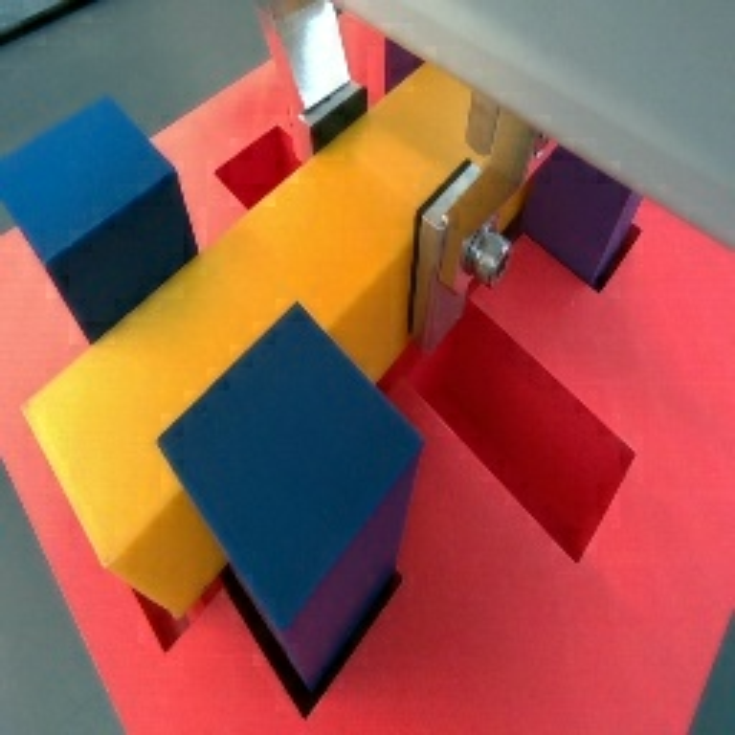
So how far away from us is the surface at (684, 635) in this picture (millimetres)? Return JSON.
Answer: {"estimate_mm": 108}
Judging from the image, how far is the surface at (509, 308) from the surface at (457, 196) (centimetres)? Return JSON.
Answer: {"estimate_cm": 5.2}
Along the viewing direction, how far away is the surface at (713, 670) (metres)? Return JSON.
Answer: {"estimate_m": 0.154}
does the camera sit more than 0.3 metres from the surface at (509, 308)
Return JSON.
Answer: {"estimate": false}
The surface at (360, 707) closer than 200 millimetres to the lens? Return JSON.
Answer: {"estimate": true}
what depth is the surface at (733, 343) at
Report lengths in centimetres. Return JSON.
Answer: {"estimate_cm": 14.6}
